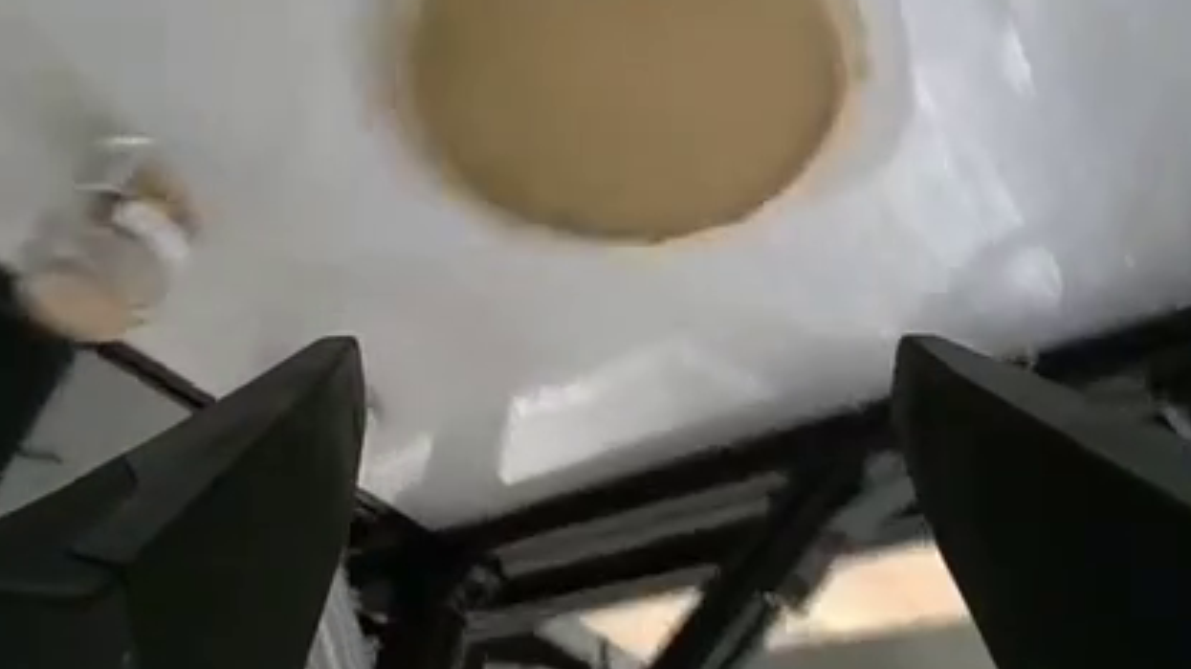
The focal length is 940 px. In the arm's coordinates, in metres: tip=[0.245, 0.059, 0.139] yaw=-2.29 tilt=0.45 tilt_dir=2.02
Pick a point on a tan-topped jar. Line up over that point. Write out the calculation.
Tan-topped jar: at (621, 41)
Going straight down, the gripper lands at: (667, 211)
Offset right in the picture ≈ -0.008 m
Offset up in the picture ≈ 0.027 m
Picture right, in the arm's axes = (cos(yaw), sin(yaw)) = (cos(-2.29), sin(-2.29)) = (-0.659, -0.752)
Picture up, in the arm's axes = (-sin(yaw), cos(yaw)) = (0.752, -0.659)
Move = offset right · picture right + offset up · picture up = -0.008 · (-0.659, -0.752) + 0.027 · (0.752, -0.659) = (0.026, -0.012) m
New position = tip + move = (0.245, 0.059) + (0.026, -0.012) = (0.271, 0.047) m
Length of the move = √(0.026² + (-0.012)²) = 0.029 m
Lined up before moving (within 0.02 m)? 0.029 ≥ 0.02, so no
